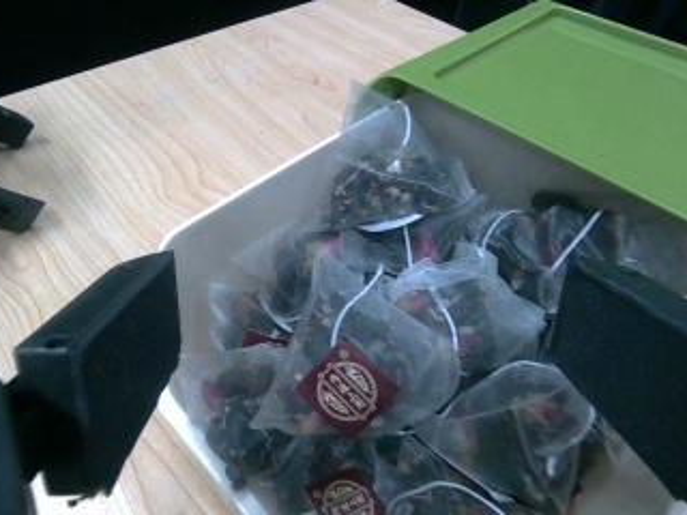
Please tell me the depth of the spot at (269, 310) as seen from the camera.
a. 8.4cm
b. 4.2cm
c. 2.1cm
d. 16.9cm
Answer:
d. 16.9cm
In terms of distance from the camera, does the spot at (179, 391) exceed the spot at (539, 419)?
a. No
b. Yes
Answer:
b. Yes
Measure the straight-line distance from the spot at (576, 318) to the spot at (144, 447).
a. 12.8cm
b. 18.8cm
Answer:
b. 18.8cm
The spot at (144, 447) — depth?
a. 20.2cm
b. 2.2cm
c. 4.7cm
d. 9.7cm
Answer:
a. 20.2cm
